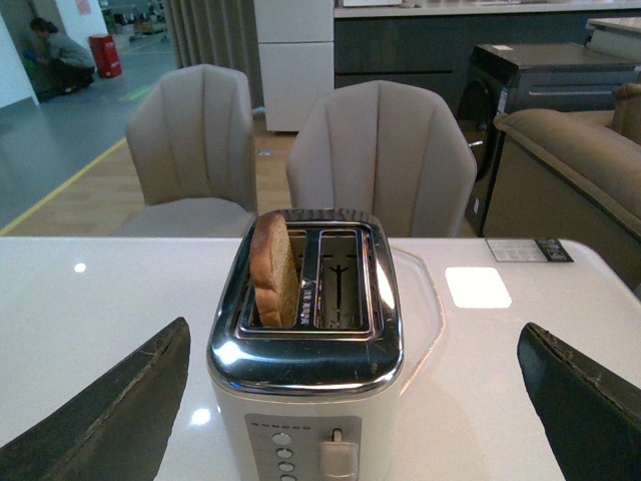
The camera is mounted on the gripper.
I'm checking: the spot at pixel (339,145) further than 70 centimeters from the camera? yes
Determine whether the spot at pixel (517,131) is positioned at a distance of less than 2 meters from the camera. yes
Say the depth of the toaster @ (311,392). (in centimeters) 26.6 centimeters
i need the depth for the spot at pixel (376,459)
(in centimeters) 33.0 centimeters
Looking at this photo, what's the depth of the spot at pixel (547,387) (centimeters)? 8.8 centimeters
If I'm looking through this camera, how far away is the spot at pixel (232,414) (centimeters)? 28.9 centimeters
